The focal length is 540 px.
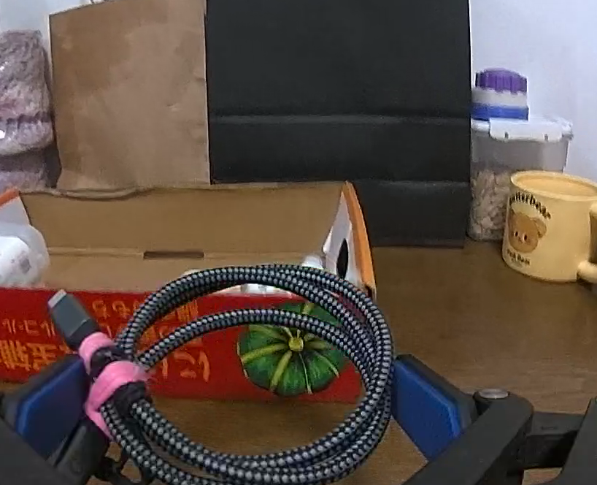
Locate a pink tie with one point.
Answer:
[111,376]

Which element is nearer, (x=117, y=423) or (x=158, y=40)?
(x=117, y=423)

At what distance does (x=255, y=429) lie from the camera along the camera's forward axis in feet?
0.926

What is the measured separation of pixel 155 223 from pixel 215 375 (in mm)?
252

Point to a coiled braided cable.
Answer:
(260, 372)

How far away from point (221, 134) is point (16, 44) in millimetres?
280

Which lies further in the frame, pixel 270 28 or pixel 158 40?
pixel 158 40

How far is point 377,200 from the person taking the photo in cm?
54.0

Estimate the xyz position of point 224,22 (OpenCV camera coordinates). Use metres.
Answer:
(-0.070, -0.218, 0.504)

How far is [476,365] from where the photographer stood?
339 mm

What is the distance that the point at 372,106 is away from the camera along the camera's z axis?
20.16 inches

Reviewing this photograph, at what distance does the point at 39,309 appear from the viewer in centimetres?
28.6

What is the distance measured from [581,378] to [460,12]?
34.3 cm

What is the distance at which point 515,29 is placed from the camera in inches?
22.71

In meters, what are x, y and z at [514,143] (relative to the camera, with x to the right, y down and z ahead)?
(0.219, -0.098, 0.511)

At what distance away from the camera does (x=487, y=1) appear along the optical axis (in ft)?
1.867

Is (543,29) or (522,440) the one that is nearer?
(522,440)

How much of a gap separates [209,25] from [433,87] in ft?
0.747

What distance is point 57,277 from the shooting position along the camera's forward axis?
47.3 centimetres

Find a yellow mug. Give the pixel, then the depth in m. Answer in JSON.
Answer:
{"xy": [556, 226], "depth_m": 0.441}
